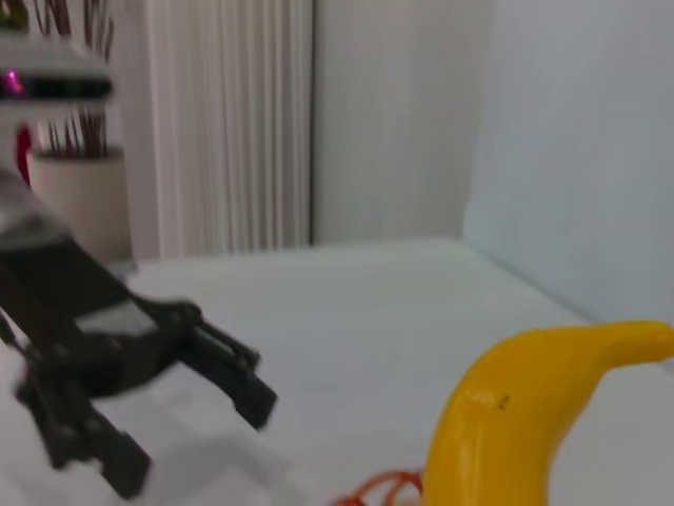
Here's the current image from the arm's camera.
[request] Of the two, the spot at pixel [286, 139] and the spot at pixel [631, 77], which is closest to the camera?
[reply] spot at pixel [631, 77]
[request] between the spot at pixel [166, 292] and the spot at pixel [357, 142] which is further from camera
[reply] spot at pixel [357, 142]
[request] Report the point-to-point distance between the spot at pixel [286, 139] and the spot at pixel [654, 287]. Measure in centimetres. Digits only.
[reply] 131.6
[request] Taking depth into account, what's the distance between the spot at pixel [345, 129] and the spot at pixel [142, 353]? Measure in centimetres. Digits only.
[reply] 130.5
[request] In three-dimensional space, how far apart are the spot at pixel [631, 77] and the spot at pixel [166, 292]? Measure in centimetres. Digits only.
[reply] 45.2
